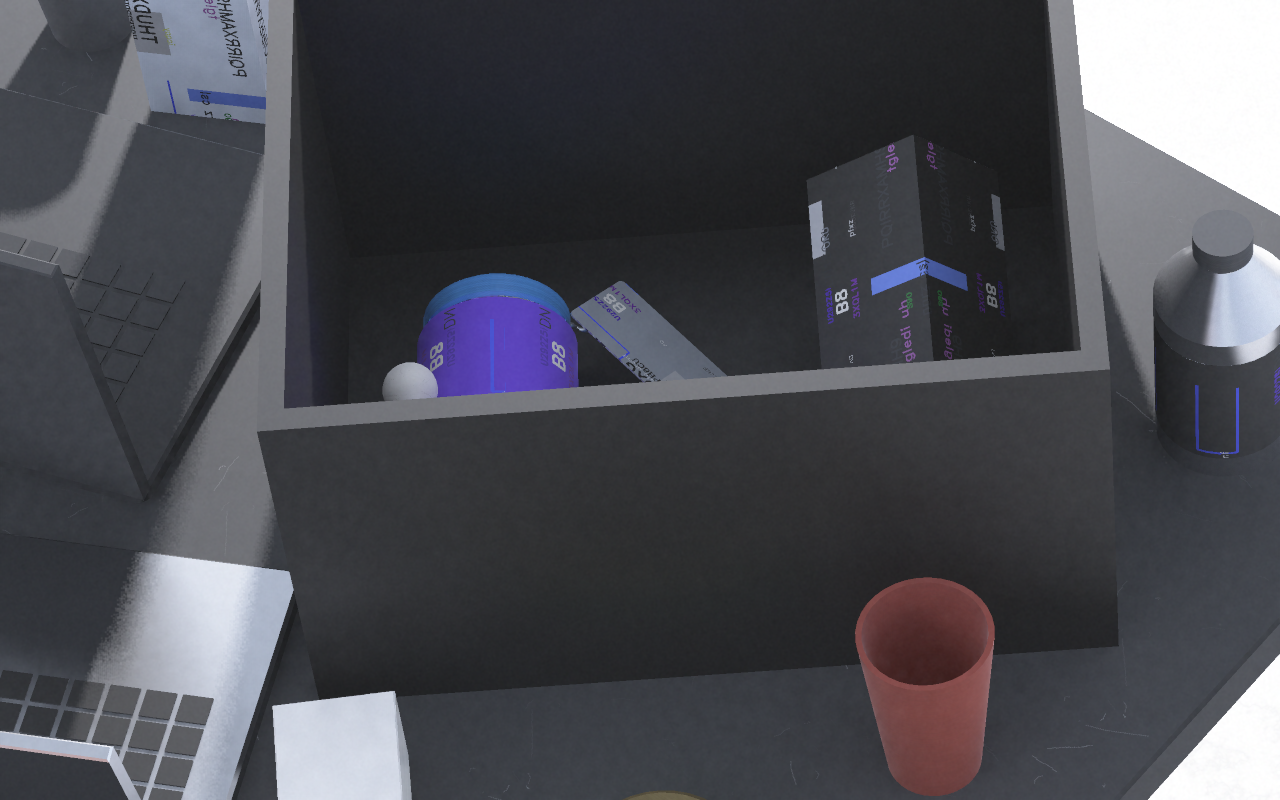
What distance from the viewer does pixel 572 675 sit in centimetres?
268.3

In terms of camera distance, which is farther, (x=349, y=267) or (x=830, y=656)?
(x=349, y=267)

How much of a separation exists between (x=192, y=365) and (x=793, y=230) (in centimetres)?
32.6

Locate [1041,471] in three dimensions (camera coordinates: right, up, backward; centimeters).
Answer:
(19.1, -3.4, -256.2)

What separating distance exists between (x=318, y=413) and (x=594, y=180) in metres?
0.348

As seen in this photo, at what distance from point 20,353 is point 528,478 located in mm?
291

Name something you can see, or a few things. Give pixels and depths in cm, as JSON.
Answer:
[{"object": "ball", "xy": [409, 383], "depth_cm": 269.6}]

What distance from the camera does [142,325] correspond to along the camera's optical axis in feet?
9.327

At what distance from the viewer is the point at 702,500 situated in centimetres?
257.3

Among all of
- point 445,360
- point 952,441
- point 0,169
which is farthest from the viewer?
point 0,169

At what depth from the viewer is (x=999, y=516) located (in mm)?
2589

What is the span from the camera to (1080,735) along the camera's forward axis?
8.669 ft

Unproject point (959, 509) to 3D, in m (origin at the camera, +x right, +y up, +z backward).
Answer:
(0.153, -0.053, -2.584)

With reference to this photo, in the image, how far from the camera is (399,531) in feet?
8.488

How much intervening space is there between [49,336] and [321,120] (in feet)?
0.700

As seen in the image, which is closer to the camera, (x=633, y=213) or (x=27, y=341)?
(x=27, y=341)

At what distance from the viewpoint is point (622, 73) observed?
108.77 inches

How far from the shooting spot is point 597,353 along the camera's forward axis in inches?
110.88
